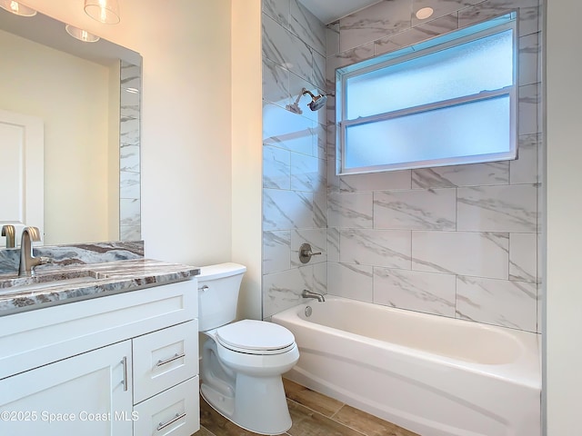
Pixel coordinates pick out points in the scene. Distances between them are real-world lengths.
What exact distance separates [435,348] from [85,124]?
2529 millimetres

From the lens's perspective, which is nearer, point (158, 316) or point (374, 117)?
point (158, 316)

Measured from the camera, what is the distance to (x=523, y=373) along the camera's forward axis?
139 cm

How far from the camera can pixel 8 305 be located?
91cm

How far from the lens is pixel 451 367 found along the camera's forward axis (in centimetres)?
149

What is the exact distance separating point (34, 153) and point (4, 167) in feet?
0.43

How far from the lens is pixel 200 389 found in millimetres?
1958

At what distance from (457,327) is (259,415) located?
139cm

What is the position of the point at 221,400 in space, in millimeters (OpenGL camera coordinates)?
(-410, -1074, -1816)

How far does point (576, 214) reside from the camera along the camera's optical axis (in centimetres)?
109

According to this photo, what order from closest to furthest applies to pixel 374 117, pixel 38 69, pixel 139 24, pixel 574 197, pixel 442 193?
1. pixel 574 197
2. pixel 38 69
3. pixel 139 24
4. pixel 442 193
5. pixel 374 117

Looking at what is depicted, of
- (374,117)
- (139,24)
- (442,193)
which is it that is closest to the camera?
(139,24)

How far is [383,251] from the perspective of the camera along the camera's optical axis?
2.43m

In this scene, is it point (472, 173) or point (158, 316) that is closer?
point (158, 316)

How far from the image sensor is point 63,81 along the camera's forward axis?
1512 millimetres

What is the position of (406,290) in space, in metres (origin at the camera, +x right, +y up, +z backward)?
(0.87, -0.54, -2.32)

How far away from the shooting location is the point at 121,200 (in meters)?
1.70

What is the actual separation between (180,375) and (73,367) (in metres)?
0.47

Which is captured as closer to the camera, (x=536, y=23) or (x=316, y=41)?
(x=536, y=23)

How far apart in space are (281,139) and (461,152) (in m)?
1.28

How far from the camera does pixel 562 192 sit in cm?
111

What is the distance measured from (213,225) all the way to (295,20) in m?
1.73

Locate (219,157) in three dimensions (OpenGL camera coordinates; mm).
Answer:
(-521, 441, -2250)
